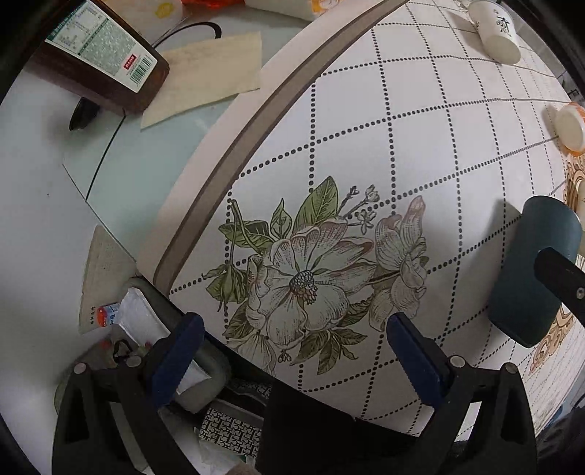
Depth estimate for the printed flower at (311, 278), please. Round it. Tell me briefly.
Approximately 21 cm.

Which one's nearer, the surface at (441, 120) or the surface at (149, 228)? Tell me briefly.
The nearer one is the surface at (441, 120).

Report the point-to-point distance between the surface at (261, 351) and the surface at (109, 162). Round it. Tell me briefly.
Straight line: 34 cm.

Is the surface at (412, 372) set back farther from the camera than the surface at (443, 210)? True or false?
False

How far away does the surface at (109, 162) sit from the point where this was shot? Round it. Tell me briefly.
It's about 23 cm away.

Estimate the true distance between the printed flower at (311, 278) and the surface at (443, 210). Round it. Tell me briefly.
approx 15 cm

Along the viewing direction, how far away is the surface at (479, 215)? Round it. Tell me briefly.
Roughly 18 cm from the viewpoint.

